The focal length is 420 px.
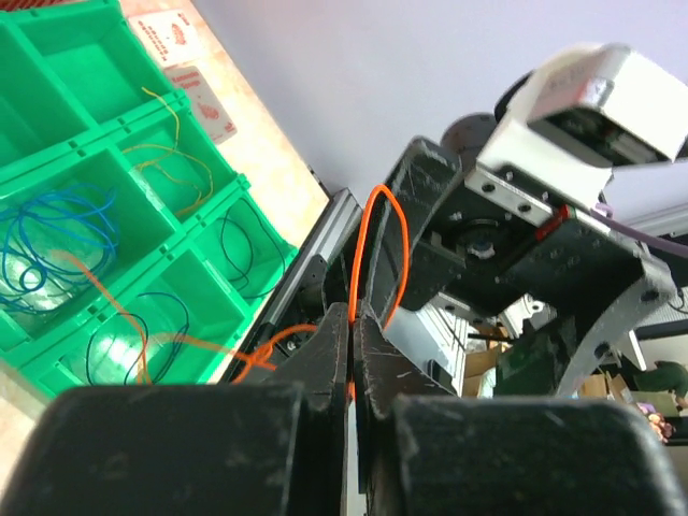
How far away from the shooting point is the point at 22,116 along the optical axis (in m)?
0.41

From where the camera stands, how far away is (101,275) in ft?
1.43

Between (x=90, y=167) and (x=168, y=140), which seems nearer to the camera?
(x=90, y=167)

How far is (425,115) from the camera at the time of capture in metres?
0.76

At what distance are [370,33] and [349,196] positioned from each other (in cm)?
31.9

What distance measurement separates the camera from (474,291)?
0.792ft

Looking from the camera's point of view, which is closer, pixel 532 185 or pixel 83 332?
pixel 532 185

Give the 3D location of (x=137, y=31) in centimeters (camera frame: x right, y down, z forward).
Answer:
(-27.4, -29.3, 53.5)

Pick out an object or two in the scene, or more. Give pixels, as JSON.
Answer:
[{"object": "orange cable", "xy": [356, 258]}]

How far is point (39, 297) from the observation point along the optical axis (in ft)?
1.27

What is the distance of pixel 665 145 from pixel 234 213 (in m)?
0.54

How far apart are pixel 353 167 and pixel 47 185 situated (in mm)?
575

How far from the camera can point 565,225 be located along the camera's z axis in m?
0.19

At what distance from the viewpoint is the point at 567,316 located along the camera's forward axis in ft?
0.70

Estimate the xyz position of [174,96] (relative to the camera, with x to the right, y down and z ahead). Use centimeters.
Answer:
(-20.6, -19.1, 49.1)

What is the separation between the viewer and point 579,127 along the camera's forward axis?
15.5cm

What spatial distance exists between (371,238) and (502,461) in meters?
0.16

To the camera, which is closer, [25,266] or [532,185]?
[532,185]
